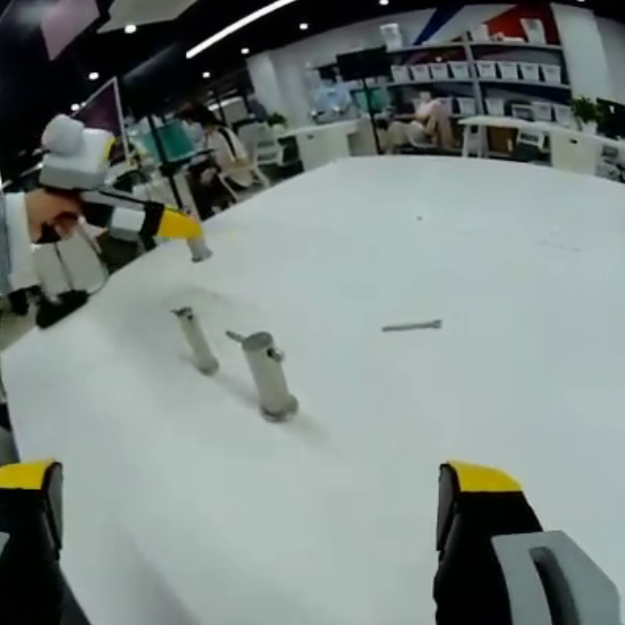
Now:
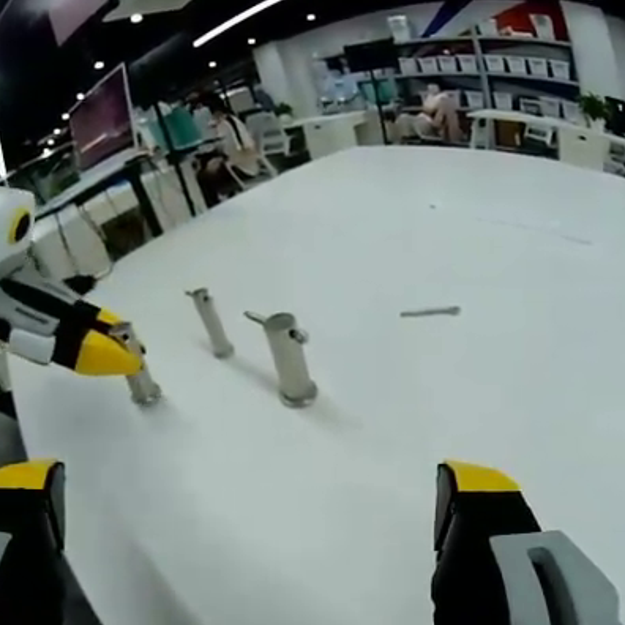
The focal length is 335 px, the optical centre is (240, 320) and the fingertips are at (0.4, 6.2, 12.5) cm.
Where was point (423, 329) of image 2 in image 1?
[405, 341]
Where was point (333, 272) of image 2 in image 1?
[317, 287]
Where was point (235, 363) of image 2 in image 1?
[220, 379]
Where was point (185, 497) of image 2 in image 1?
[171, 506]
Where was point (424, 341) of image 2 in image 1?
[405, 354]
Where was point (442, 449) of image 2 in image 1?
[431, 456]
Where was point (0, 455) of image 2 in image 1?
out of view
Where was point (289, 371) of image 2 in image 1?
[269, 388]
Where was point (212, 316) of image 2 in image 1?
[196, 334]
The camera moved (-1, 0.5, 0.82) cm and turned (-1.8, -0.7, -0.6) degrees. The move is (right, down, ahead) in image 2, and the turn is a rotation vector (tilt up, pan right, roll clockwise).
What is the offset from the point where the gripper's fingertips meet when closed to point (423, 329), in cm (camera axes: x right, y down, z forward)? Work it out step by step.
In image 1: (405, 341)
Lens distortion: too large to triangulate
Depth: about 23.9 cm
Right of the camera: about 14.6 cm
Down from the camera: about 0.7 cm
Offset = (right, down, depth) - fingertips = (14.6, 0.7, 23.9) - (0.4, 6.2, 12.5) = (14.2, -5.5, 11.4) cm
Between the fingers? no
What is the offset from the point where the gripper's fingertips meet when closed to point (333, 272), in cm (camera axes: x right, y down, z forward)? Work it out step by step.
In image 1: (317, 287)
Lens distortion: too large to triangulate
Depth: about 34.9 cm
Right of the camera: about 10.0 cm
Down from the camera: about -5.2 cm
Offset = (right, down, depth) - fingertips = (10.0, -5.2, 34.9) - (0.4, 6.2, 12.5) = (9.6, -11.4, 22.4) cm
Between the fingers? no
